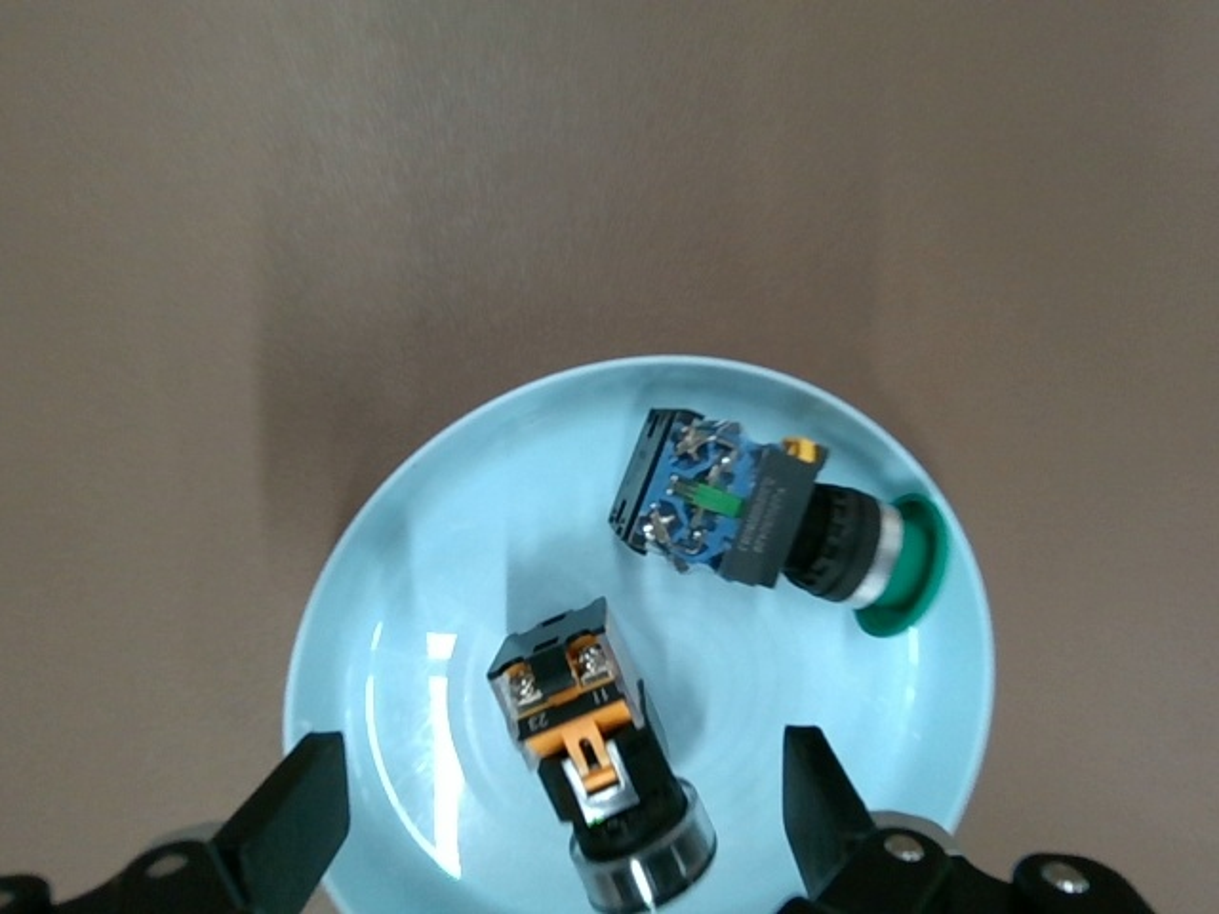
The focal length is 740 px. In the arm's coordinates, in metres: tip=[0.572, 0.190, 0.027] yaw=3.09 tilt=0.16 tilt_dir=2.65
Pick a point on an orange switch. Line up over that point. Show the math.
Orange switch: at (593, 753)
Where the gripper would land: (569, 744)
Offset right in the image ~ 0.005 m
Offset up in the image ~ -0.001 m
Image right, in the arm's axes = (cos(yaw), sin(yaw)) = (cos(3.09), sin(3.09)) = (-0.999, 0.052)
Image up, in the arm's axes = (-sin(yaw), cos(yaw)) = (-0.052, -0.999)
Move = offset right * image right + offset up * image up = 0.005 * (-0.999, 0.052) + (-0.001) * (-0.052, -0.999) = (-0.005, 0.001) m
Goal = tip + move = (0.572, 0.190) + (-0.005, 0.001) = (0.567, 0.191) m
Length of the move = sqrt((-0.005)**2 + 0.001**2) = 0.005 m
Already lined up (within 0.02 m)? 0.005 < 0.02, so yes
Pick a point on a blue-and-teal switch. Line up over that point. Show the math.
Blue-and-teal switch: at (762, 516)
Where the gripper would land: (569, 744)
Offset right in the image ~ 0.046 m
Offset up in the image ~ 0.048 m
Image right, in the arm's axes = (cos(yaw), sin(yaw)) = (cos(3.09), sin(3.09)) = (-0.999, 0.052)
Image up, in the arm's axes = (-sin(yaw), cos(yaw)) = (-0.052, -0.999)
Move = offset right * image right + offset up * image up = 0.046 * (-0.999, 0.052) + 0.048 * (-0.052, -0.999) = (-0.048, -0.046) m
Goal = tip + move = (0.572, 0.190) + (-0.048, -0.046) = (0.524, 0.144) m
Length of the move = sqrt((-0.048)**2 + (-0.046)**2) = 0.066 m
Already lined up (within 0.02 m)? 0.066 >= 0.02, so no
